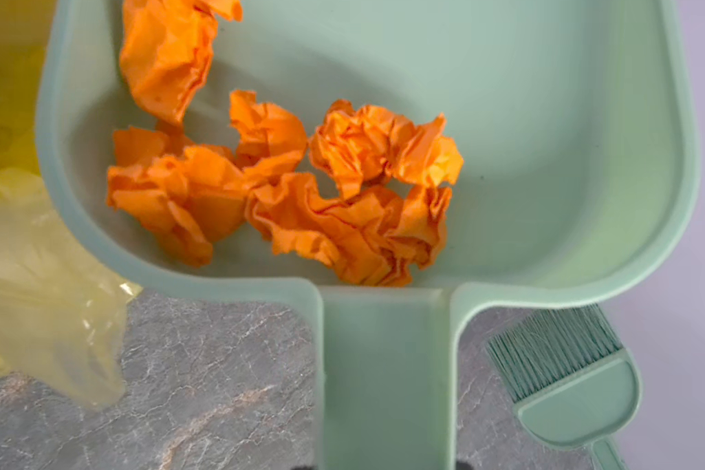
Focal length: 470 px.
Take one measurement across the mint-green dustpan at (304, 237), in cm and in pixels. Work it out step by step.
Physical span ~ 12.1 cm
Edges: (76, 237), (680, 237)
Span in the image = 680 - 76 = 604 px
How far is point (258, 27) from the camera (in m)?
0.133
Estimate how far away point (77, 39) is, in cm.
10.4
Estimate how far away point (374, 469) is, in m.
0.083
